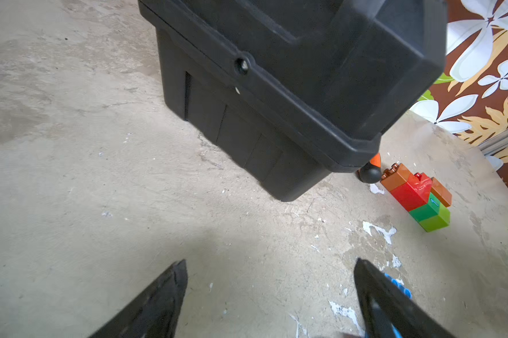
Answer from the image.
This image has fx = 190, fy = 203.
In the wrist camera frame, the gripper points at the black toolbox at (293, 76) by going up.
To bring the tool in line with the black toolbox, nudge it right.
The fingertips would draw level with the black toolbox after a forward move of 6.7 cm.
